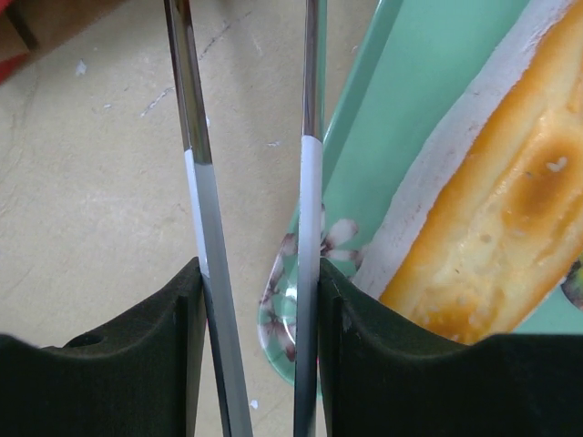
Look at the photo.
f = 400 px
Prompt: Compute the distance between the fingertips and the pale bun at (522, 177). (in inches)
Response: I estimate 4 in.

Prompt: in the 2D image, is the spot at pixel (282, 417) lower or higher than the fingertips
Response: In the 2D image, the spot at pixel (282, 417) appears lower than the fingertips.

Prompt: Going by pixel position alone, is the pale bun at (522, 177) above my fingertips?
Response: Yes.

